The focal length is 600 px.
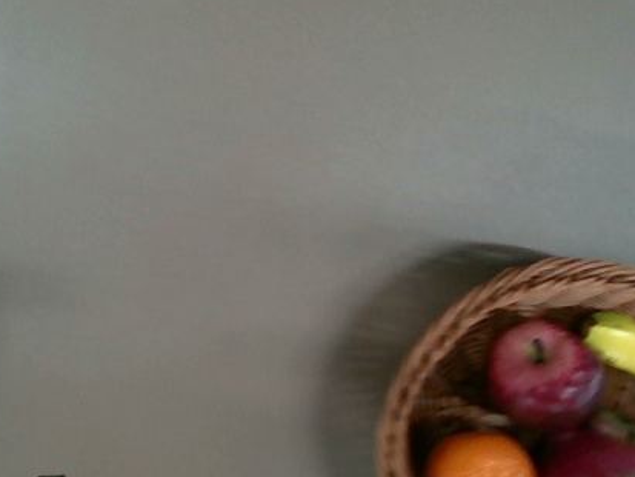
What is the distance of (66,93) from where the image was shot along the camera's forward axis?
0.376 meters

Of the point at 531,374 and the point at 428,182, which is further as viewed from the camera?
the point at 428,182

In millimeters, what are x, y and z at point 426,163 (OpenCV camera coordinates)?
(75, -51, 427)

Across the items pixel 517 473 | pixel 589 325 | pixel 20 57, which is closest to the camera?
pixel 20 57

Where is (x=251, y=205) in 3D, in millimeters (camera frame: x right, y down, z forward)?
(-45, -22, 408)

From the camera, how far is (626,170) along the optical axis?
0.456m

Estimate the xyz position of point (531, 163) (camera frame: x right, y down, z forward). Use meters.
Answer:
(0.152, -0.052, 0.442)

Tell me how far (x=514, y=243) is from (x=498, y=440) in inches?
5.58

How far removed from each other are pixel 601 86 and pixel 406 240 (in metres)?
0.176

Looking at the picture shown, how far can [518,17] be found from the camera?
1.398 ft

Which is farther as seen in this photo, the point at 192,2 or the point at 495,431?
the point at 495,431

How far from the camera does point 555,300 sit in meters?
0.430

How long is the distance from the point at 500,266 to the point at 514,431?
0.401 feet

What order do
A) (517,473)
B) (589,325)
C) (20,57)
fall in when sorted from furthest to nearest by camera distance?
(589,325) → (517,473) → (20,57)

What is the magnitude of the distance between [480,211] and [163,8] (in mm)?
255

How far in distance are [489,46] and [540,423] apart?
0.837ft

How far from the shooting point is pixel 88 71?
1.236 feet

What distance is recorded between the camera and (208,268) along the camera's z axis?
40.8 cm

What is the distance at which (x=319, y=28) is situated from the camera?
0.401m

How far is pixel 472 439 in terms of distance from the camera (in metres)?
0.407

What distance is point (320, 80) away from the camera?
406 mm

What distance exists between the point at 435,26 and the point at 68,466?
0.400 m

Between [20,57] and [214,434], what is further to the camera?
[214,434]
